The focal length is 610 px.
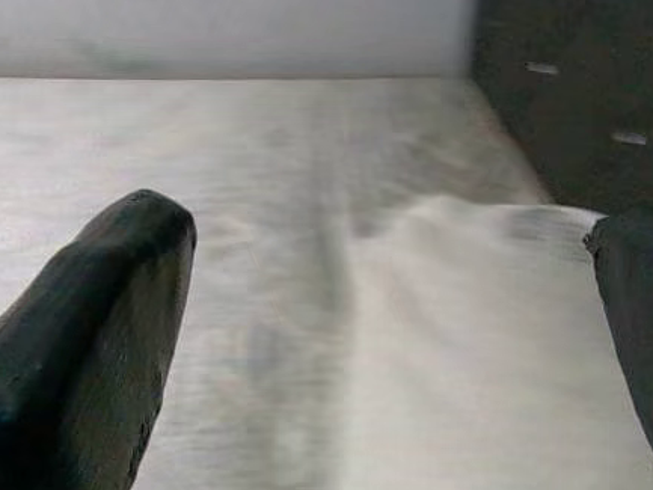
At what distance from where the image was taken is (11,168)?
0.97m

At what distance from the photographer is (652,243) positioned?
87 millimetres

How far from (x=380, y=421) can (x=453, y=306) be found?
122 mm

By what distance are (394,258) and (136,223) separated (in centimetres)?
51.4

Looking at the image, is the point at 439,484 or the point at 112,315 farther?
the point at 439,484

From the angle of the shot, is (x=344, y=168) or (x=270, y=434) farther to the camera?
(x=344, y=168)

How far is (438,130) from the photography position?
1.06 meters

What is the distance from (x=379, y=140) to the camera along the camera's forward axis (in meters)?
1.04

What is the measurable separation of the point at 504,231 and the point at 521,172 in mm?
398

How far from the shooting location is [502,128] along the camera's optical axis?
3.475 ft

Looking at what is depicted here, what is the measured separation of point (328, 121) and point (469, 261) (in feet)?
2.02

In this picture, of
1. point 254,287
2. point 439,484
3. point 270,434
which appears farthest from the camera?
point 254,287

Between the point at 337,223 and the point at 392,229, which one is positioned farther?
the point at 337,223

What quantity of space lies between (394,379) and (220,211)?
48.0 cm

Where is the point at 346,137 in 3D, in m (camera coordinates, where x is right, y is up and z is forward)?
(0.035, 0.184, 1.049)

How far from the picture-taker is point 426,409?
42.3 cm

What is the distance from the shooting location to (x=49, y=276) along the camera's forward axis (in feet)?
0.24

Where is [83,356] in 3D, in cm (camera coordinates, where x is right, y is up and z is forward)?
(-2.5, -1.1, 6.5)

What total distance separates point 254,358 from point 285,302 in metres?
0.09

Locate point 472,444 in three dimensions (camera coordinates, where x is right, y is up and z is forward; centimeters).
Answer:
(9.1, -12.3, 38.7)

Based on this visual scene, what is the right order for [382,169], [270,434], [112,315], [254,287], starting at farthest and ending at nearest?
[382,169], [254,287], [270,434], [112,315]

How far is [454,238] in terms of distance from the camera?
58.6 centimetres

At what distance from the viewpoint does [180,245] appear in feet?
0.32
